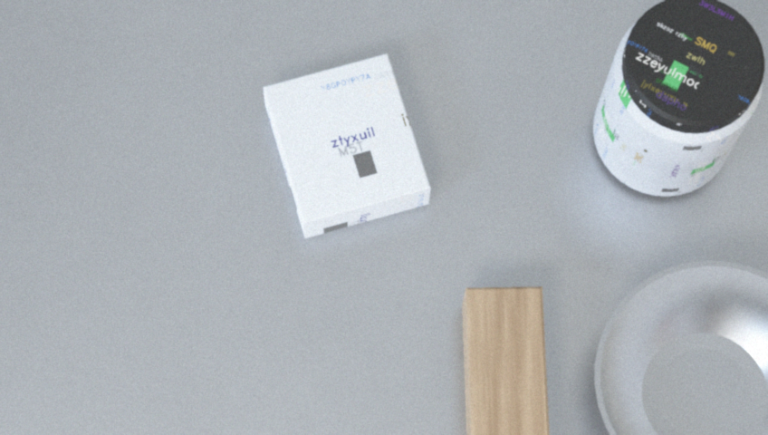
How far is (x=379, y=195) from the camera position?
3.321 ft

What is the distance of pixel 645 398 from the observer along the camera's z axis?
1008 millimetres

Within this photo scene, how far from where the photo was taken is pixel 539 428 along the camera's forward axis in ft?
3.18

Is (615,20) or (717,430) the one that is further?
(615,20)

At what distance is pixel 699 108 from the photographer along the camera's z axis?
0.94 metres

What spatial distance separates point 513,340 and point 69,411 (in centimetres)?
23.7

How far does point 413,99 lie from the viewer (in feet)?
3.48

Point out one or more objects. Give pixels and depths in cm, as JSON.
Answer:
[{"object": "jar", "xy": [678, 95], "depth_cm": 94.5}]

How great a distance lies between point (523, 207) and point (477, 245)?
0.03m

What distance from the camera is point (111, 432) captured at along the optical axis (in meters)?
1.00

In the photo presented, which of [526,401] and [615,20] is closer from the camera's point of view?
[526,401]

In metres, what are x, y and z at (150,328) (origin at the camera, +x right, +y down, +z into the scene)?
(-0.125, 0.059, 1.019)

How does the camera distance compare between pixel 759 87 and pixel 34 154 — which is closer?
pixel 759 87

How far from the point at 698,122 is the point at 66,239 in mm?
345

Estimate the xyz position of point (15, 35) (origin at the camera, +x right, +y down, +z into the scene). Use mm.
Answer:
(-207, -102, 1067)

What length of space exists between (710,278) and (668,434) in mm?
85

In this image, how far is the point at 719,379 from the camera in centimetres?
101.2

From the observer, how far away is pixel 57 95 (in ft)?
3.47
